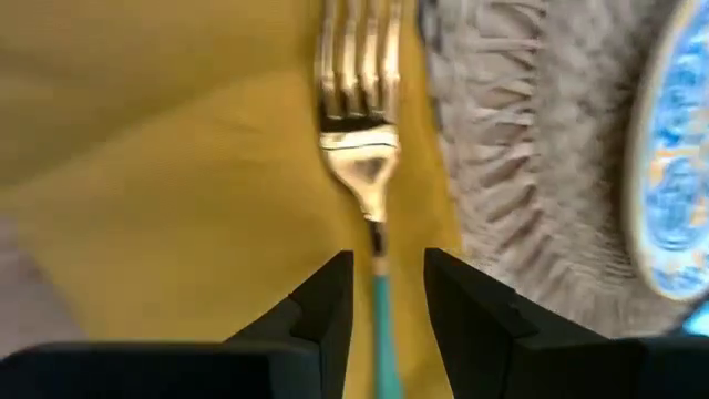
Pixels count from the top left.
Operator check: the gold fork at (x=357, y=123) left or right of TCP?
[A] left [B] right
[A] left
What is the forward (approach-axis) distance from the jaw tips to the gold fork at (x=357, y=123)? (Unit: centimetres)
1.7 cm
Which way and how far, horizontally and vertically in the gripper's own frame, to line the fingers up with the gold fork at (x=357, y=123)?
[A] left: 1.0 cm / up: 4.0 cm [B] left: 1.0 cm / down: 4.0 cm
[A] left: 1.0 cm / up: 4.0 cm
